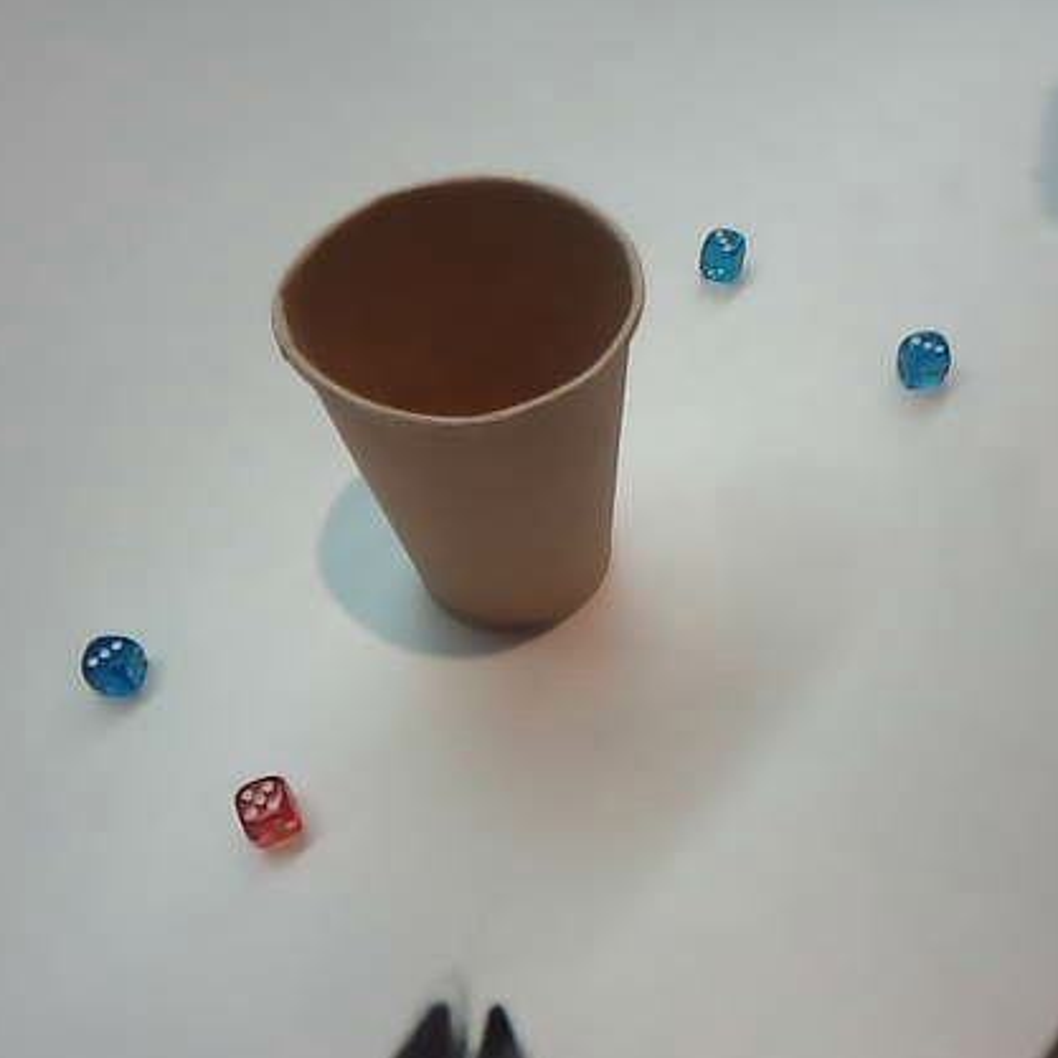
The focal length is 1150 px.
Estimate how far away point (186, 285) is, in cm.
38.5
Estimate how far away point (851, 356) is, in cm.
34.4
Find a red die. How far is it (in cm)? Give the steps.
Position in the image: (267, 810)
Edges: (256, 779), (278, 841)
Apparent size = √((278 - 256)² + (841 - 779)²) = 66 px
True size ≈ 1.5 cm
Distance = focal length × true size / apparent size = 1150 × 1.5 / 66 = 26.1 cm
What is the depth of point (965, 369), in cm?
33.8
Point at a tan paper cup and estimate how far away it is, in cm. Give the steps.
Position in the image: (460, 320)
Edges: (392, 194), (608, 544)
Apparent size = √((608 - 392)² + (544 - 194)²) = 411 px
True size ≈ 9.6 cm
Distance = focal length × true size / apparent size = 1150 × 9.6 / 411 = 26.9 cm
